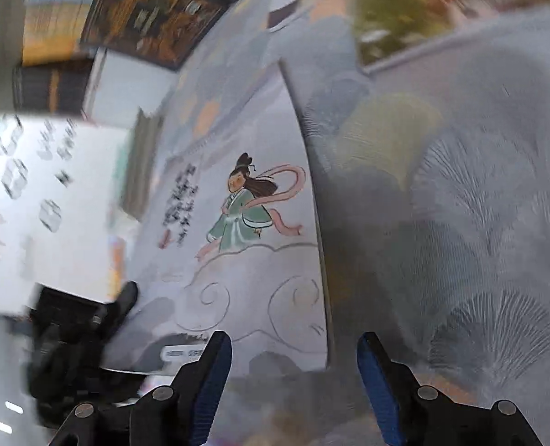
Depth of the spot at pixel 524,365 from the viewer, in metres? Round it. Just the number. 0.06
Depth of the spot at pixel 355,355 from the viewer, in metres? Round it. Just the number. 0.12
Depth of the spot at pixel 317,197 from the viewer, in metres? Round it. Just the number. 0.16
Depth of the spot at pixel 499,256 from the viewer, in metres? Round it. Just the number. 0.08
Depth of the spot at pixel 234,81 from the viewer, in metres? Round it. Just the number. 0.27
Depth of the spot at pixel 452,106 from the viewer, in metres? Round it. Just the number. 0.10
